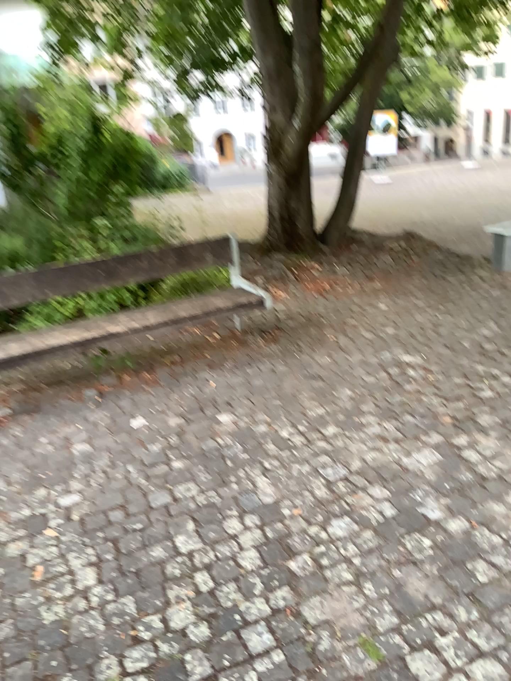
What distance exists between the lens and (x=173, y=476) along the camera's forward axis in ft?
8.37

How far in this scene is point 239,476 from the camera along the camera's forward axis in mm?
2512

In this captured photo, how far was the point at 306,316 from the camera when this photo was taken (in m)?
4.51

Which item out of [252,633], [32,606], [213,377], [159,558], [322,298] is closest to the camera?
[252,633]

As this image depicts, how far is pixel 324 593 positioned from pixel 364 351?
6.94 ft

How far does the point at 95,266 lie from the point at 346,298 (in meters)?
2.17

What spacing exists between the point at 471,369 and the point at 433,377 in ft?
0.83

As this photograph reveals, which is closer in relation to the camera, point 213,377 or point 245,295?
point 213,377

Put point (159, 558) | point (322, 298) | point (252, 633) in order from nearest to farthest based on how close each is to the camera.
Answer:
point (252, 633)
point (159, 558)
point (322, 298)

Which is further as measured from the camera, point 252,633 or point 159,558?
point 159,558

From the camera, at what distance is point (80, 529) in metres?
2.26

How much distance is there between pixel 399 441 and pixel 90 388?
192 centimetres

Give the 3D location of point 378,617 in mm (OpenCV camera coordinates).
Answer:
(375, 861, 1751)

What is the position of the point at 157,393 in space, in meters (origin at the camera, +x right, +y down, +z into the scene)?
(-0.60, 0.33, 3.39)

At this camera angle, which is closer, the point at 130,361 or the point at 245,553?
the point at 245,553

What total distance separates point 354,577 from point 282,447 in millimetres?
876

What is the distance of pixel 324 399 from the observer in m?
3.15

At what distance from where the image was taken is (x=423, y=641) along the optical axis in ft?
5.44

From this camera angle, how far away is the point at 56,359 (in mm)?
3977

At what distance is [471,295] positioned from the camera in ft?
15.5

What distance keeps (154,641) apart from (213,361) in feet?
7.28

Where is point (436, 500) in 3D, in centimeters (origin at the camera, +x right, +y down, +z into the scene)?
(72, 64, 225)

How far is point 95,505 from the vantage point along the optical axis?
2.39 metres
